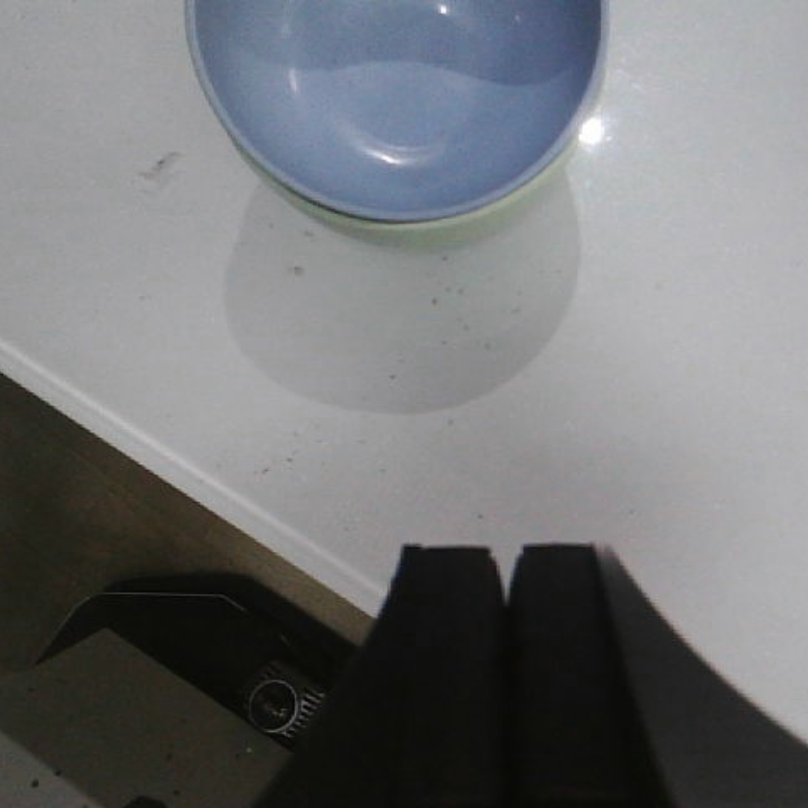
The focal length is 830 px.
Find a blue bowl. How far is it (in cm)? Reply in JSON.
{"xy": [393, 110], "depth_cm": 34.0}
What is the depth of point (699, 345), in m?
0.315
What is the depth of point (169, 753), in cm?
72.1
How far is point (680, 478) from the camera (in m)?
0.302
